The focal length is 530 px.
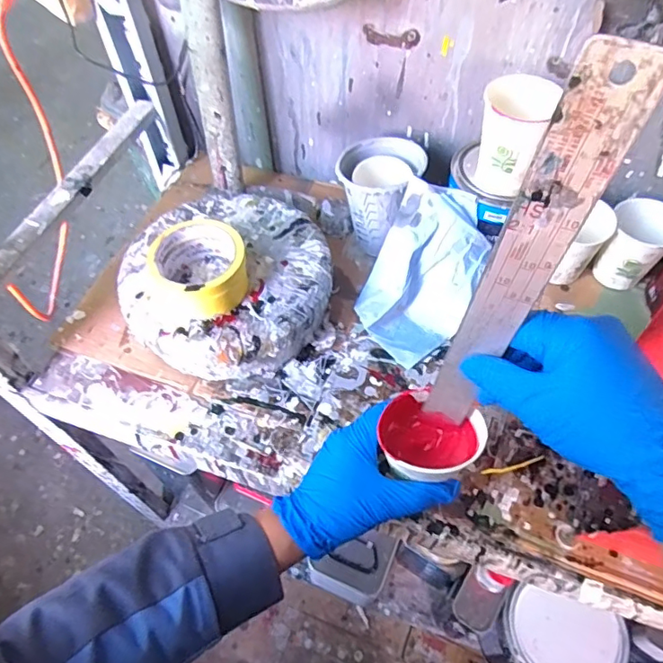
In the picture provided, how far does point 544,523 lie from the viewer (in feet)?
1.580

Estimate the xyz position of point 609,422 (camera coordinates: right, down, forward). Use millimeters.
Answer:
(143, 47, 273)

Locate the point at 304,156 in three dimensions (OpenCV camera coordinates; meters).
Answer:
(-0.037, -0.234, 0.712)

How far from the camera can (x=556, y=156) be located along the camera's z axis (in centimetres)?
21.5

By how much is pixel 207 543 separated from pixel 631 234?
0.513 meters

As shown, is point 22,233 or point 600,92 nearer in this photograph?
point 600,92

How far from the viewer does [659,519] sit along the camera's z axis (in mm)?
262

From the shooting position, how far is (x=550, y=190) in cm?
22.8

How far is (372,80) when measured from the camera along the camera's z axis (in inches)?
23.40

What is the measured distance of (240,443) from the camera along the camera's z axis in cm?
54.2

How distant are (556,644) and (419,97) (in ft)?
2.400

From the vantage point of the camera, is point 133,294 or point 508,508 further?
point 133,294

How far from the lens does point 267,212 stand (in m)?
0.611

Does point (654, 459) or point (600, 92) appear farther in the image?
point (654, 459)

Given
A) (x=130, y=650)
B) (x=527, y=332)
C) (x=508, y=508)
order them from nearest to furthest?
1. (x=527, y=332)
2. (x=130, y=650)
3. (x=508, y=508)

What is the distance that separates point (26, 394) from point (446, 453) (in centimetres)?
45.1

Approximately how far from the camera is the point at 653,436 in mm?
261

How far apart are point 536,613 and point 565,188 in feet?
2.351

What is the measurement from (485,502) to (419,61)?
451 millimetres

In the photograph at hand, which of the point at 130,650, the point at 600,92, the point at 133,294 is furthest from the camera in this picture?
the point at 133,294

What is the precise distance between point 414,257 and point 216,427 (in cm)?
27.3

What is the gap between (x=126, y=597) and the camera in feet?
1.124

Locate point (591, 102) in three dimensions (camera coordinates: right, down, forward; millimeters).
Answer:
(96, -84, 195)
